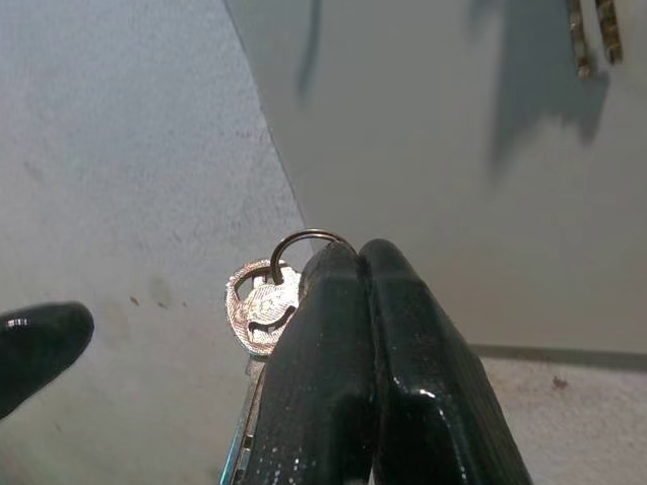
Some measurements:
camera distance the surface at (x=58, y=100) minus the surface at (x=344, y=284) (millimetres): 172
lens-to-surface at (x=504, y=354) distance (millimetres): 148
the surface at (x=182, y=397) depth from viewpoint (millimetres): 312
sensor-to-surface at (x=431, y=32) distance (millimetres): 113
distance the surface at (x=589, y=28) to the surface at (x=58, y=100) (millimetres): 272
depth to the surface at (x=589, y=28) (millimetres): 94
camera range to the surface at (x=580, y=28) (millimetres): 95
